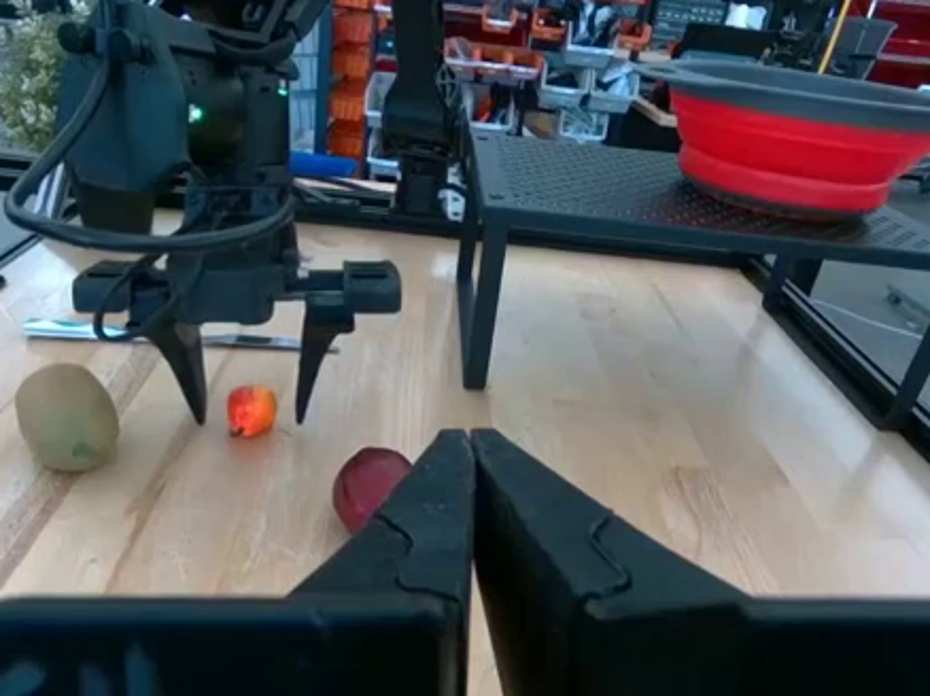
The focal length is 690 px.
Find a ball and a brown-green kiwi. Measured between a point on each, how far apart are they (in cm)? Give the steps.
Ball: at (374, 472), depth: about 34.3 cm
Brown-green kiwi: at (66, 410), depth: about 36.1 cm
Offset in the image plane: about 16.6 cm
Depth offset = 36.1 - 34.3 = 1.8 cm
Straight-line distance = sqrt(offset in the image plane^2 + depth offset^2) = sqrt(16.6^2 + 1.8^2) = 16.7 cm
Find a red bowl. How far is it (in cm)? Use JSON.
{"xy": [803, 141], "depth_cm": 41.8}
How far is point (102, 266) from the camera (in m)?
0.380
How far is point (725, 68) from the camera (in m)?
0.548
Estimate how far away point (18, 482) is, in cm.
36.7
